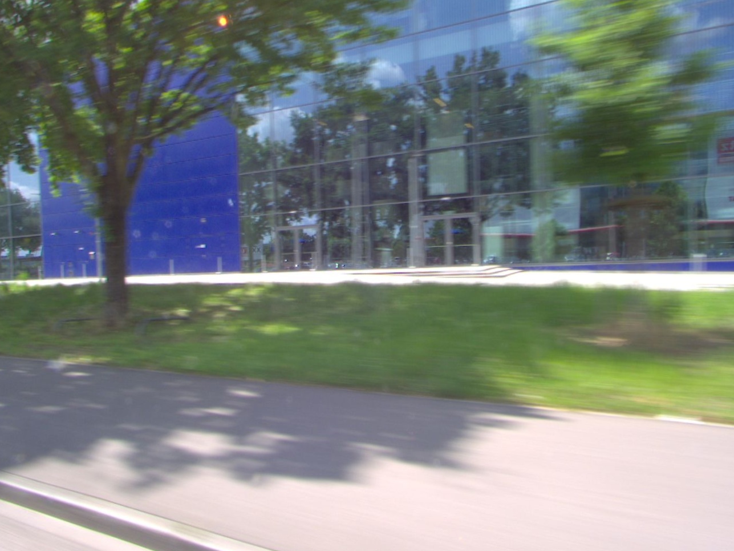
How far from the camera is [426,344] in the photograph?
7583mm

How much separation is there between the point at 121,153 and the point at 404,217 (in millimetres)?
34553

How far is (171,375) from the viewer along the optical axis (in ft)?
23.4

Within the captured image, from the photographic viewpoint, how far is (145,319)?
11.3 m

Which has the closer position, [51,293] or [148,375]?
[148,375]

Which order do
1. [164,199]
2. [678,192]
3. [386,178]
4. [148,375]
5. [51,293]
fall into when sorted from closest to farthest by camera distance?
[148,375] < [51,293] < [678,192] < [164,199] < [386,178]

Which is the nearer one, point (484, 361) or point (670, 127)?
point (484, 361)

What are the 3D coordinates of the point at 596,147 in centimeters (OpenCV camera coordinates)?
(300, -161, 752)

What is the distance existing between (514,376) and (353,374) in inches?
70.6

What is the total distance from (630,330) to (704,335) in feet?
4.22

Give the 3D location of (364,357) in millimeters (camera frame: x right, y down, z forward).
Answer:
(-42, 980, 6991)

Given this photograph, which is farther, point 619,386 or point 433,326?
point 433,326

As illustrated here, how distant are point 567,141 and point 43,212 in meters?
38.6

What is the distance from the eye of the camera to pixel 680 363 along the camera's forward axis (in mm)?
6252

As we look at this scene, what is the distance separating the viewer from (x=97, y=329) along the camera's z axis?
37.7 ft

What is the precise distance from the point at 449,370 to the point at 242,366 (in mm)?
2654

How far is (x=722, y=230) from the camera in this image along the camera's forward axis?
69.3 ft

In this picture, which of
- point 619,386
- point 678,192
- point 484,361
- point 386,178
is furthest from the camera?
point 386,178

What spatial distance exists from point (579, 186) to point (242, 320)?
7.03m

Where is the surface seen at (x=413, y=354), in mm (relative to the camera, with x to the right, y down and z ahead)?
(536, 905, 6660)

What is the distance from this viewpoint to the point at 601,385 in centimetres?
549

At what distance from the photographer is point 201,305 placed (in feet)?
45.7

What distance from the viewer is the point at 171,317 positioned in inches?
519
